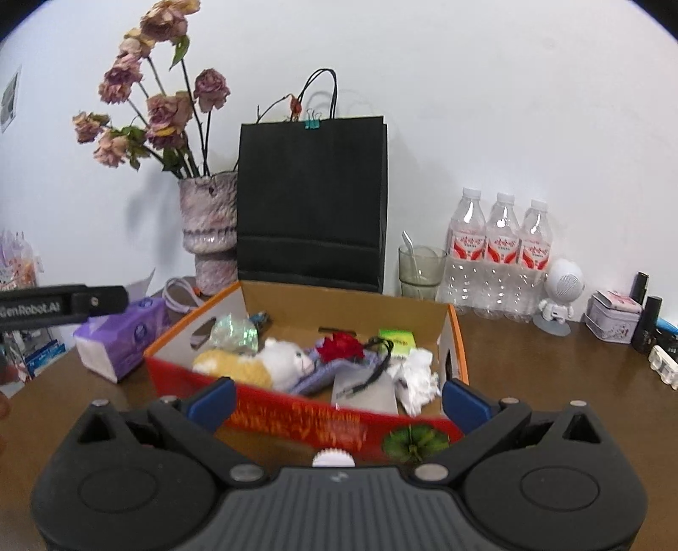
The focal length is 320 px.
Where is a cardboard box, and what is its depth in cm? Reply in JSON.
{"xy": [302, 313], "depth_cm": 49.5}
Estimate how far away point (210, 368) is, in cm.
31.1
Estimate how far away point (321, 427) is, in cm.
26.5
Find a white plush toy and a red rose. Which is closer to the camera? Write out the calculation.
White plush toy: pixel (281, 364), depth ≈ 34.0 cm
Red rose: pixel (344, 347), depth ≈ 37.4 cm
Compare the depths: 34.0 < 37.4
Answer: white plush toy
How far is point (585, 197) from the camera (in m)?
0.44
